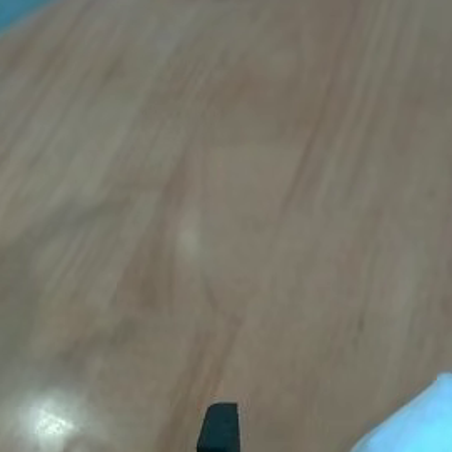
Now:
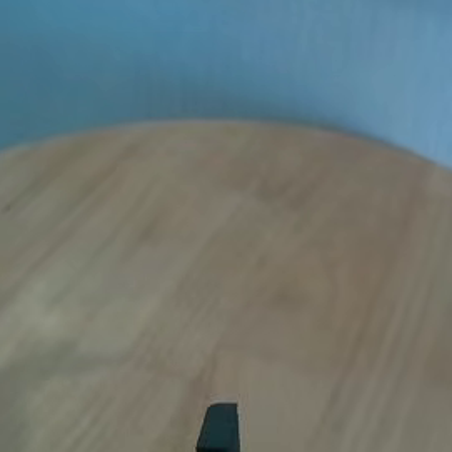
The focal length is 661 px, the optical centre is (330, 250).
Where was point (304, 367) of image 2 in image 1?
[273, 139]
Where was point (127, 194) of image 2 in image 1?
[90, 44]
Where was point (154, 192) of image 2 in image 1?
[115, 33]
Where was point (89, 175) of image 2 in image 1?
[54, 41]
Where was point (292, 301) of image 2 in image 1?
[256, 82]
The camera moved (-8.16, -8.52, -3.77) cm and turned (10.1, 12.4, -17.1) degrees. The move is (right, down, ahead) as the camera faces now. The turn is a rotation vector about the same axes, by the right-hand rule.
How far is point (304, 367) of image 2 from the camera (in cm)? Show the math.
Same point in image 1: (273, 139)
Lens distortion: small
With the camera's turn undone = (273, 139) rotated by (-10.1, -12.4, 17.1) degrees = (147, 220)
Parallax in x = 147 - 304 = -157 px
Pixels from centre = 147 - 330 = -183 px
Depth = (focal length * move right - pixels from centre * move ahead) / parallax = (661 * (-8.16) - (-183) * (-3.77)) / (-157) = (-5393.76 - 689.91) / (-157) = -6083.67 / (-157) = 38.7 cm
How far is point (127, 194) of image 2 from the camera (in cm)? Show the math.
Same point in image 1: (90, 44)
Lens distortion: small
With the camera's turn undone = (90, 44) rotated by (-10.1, -12.4, 17.1) degrees = (-8, 67)
Parallax in x = -8 - 127 = -135 px
Pixels from centre = -8 - 330 = -338 px
Depth = (focal length * move right - pixels from centre * move ahead) / parallax = (661 * (-8.16) - (-338) * (-3.77)) / (-135) = (-5393.76 - 1274.26) / (-135) = -6668.02 / (-135) = 49.4 cm
